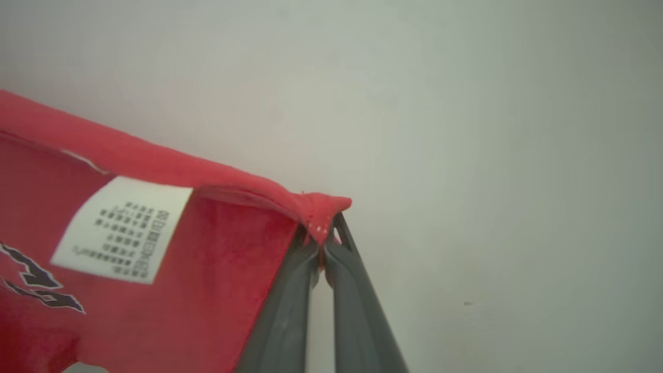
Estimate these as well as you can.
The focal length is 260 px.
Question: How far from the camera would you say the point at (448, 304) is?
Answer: It's about 26.5 cm away.

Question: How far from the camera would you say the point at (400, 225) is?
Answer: It's about 24.2 cm away.

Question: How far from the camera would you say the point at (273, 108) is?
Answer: It's about 20.3 cm away.

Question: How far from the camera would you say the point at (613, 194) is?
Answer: It's about 22.9 cm away.

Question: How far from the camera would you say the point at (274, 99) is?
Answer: It's about 20.2 cm away.

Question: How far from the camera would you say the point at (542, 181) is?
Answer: It's about 22.5 cm away.

